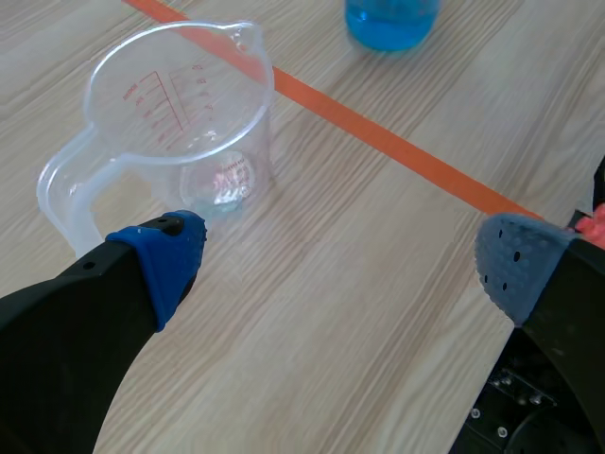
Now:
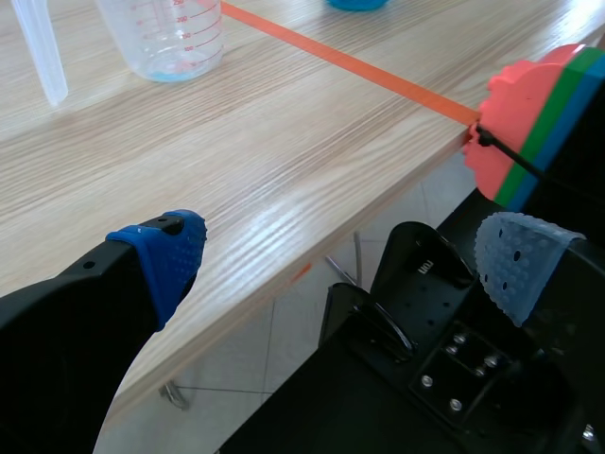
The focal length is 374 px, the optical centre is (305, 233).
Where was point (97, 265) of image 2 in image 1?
on the gripper
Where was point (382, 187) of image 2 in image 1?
[490, 364]
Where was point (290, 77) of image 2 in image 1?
[351, 188]
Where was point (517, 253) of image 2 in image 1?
on the gripper
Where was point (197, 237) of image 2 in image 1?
on the gripper
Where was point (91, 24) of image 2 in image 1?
[77, 102]
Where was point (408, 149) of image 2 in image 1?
hidden
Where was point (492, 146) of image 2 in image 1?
hidden
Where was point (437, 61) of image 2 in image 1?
[498, 140]
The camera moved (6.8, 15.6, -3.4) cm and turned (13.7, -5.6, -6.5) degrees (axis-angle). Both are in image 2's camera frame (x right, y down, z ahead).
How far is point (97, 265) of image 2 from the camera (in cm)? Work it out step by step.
In image 1: it moves with the camera, so can't triangulate
Depth by eye ≈ 7.8 cm
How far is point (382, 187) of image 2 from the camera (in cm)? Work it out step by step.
In image 1: (490, 364)
Lens distortion: small
With the camera's turn undone = (490, 364) rotated by (-13.7, 5.6, 6.5) degrees = (543, 516)
Shift in y = 516 - 187 = 329 px
Pixels from centre = 516 - 233 = 283 px
Depth = (focal length · move down - pixels from centre · move ahead) / shift = (374 · 15.6 - 283 · (-3.4)) / 329 = (5834.4 - (-962.2)) / 329 = 6796.6 / 329 = 20.7 cm
